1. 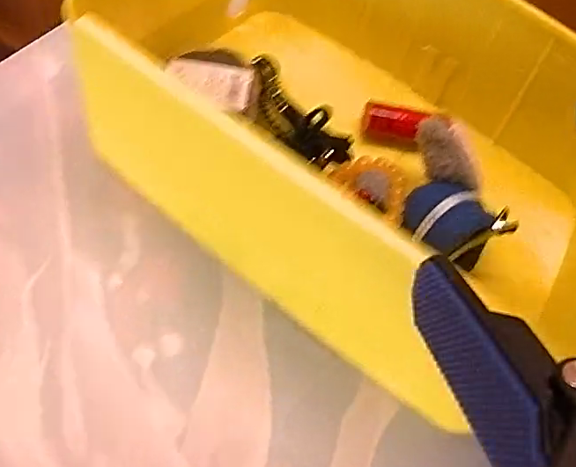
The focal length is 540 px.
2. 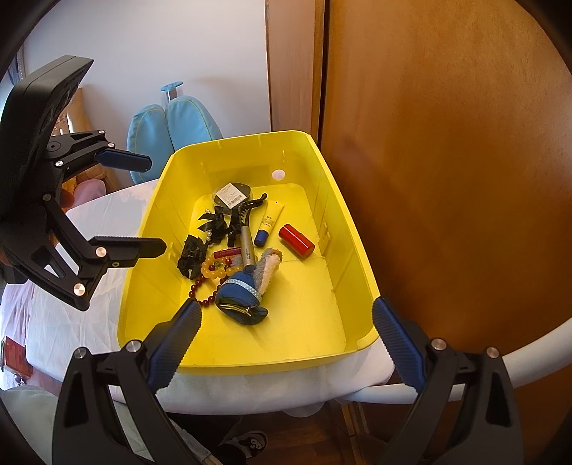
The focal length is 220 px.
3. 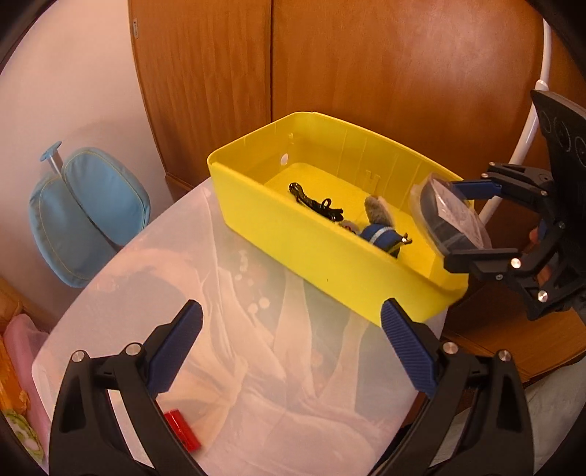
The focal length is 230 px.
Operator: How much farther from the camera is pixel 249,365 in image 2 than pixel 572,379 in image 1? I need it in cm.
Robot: 6
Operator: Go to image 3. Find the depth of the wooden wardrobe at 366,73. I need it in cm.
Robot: 32
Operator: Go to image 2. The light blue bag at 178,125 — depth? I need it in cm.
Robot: 71
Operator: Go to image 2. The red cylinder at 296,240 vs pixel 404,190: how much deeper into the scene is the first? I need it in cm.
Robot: 7
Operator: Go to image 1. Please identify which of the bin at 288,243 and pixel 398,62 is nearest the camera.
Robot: bin at 288,243
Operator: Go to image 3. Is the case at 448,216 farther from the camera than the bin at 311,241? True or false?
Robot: false
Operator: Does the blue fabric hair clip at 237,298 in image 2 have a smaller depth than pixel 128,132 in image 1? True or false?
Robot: true
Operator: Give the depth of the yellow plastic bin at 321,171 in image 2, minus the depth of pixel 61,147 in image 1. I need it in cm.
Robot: -7
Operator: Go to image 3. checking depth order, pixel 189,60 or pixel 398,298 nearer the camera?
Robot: pixel 398,298
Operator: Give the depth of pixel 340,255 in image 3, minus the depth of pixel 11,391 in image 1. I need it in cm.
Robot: -5
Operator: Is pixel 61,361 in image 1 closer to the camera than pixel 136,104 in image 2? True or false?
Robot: true
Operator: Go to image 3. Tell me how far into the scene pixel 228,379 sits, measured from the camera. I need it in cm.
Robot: 21
